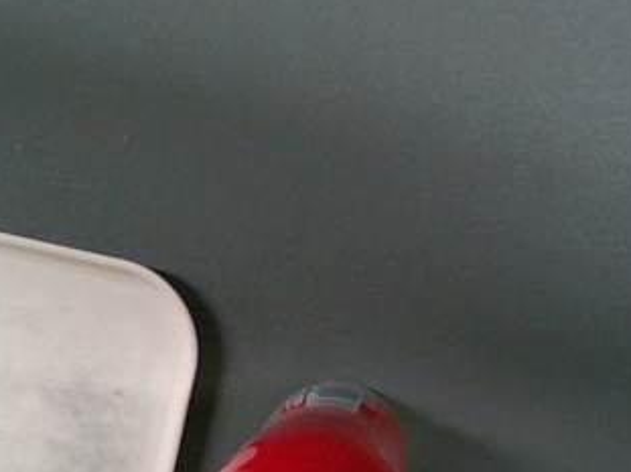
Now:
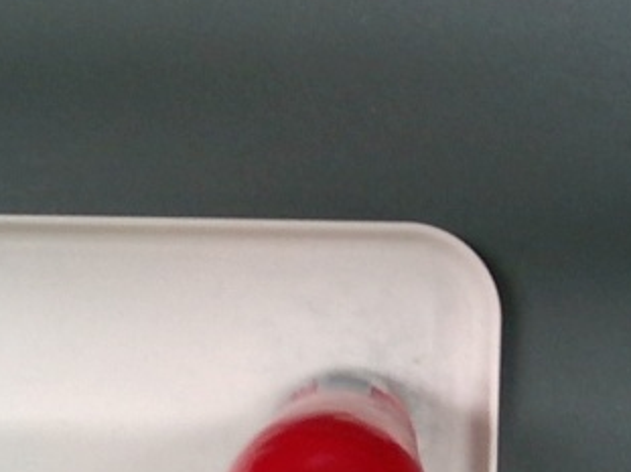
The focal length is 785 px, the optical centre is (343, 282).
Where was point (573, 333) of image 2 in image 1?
[271, 395]
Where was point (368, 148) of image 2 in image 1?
[111, 174]
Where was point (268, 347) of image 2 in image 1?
out of view
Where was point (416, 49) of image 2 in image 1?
[179, 82]
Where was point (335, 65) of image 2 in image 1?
[96, 82]
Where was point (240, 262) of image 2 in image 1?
out of view
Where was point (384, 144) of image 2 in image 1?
[128, 173]
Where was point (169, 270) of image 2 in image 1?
out of view
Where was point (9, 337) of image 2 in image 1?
out of view
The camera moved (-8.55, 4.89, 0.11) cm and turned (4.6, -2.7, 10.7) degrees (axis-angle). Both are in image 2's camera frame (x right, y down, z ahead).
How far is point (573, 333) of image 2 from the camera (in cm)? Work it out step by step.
In image 1: (271, 395)
Lens distortion: small
Without the rotation = (271, 395) rotated by (-4.6, 2.7, -10.7) degrees = (336, 468)
Shift in x = 336 − 573 = -237 px
Pixels from centre = 336 − 343 = -7 px
Depth = (focal length × move right − pixels from centre × move ahead) ÷ shift = (785 × (-8.55) − (-7) × 0.11) ÷ (-237) = (-6711.75 − (-0.77)) ÷ (-237) = -6710.98 ÷ (-237) = 28.3 cm
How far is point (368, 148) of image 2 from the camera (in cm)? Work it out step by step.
In image 1: (111, 174)
Lens distortion: small
Without the rotation = (111, 174) rotated by (-4.6, 2.7, -10.7) degrees = (142, 279)
Shift in x = 142 − 368 = -226 px
Pixels from centre = 142 − 343 = -201 px
Depth = (focal length × move right − pixels from centre × move ahead) ÷ shift = (785 × (-8.55) − (-201) × 0.11) ÷ (-226) = (-6711.75 − (-22.11)) ÷ (-226) = -6689.64 ÷ (-226) = 29.6 cm
